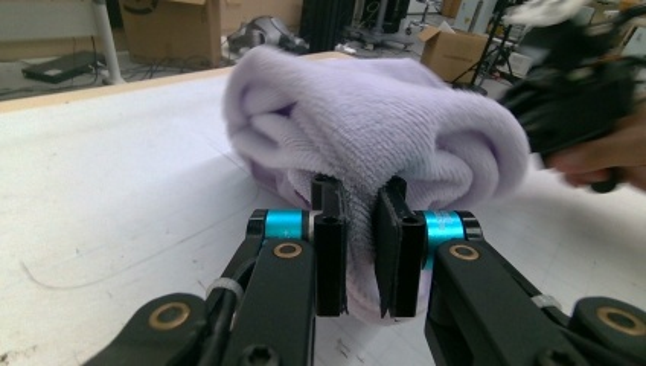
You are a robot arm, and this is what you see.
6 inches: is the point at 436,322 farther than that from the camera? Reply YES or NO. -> NO.
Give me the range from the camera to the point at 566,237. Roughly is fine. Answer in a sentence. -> The distance from the camera to the point at 566,237 is 26 centimetres.
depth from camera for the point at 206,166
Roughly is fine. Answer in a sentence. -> In this image, the depth of the point at 206,166 is roughly 27 centimetres.
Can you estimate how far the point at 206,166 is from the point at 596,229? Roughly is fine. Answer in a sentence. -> The actual distance between the point at 596,229 and the point at 206,166 is close to 33 centimetres.
